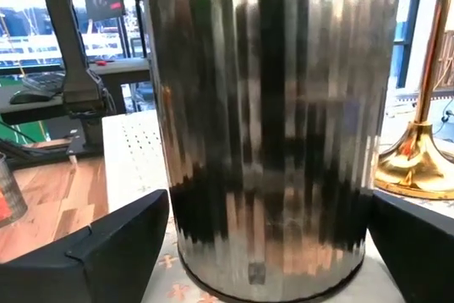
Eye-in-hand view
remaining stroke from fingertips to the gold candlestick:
1.2 in
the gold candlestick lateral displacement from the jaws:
right by 3.1 in
